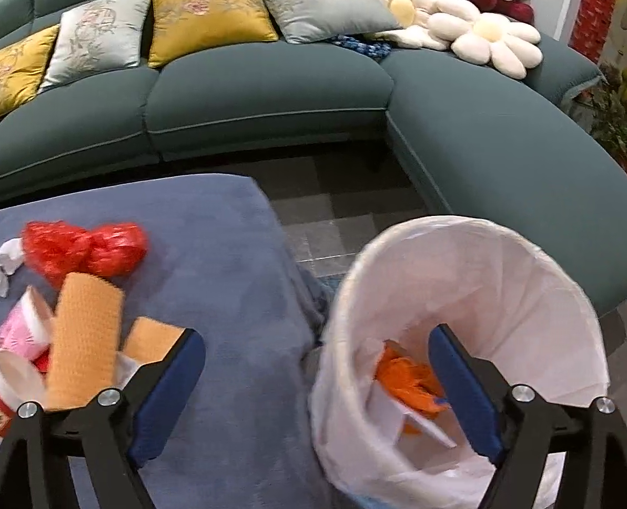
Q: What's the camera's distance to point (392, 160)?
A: 1.162 meters
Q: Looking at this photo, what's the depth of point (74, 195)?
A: 0.386 meters
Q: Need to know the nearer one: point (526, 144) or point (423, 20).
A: point (526, 144)
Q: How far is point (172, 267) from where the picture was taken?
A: 0.323 meters
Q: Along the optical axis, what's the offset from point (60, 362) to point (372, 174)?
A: 0.934 meters
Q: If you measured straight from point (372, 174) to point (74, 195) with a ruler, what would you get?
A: 0.956 meters
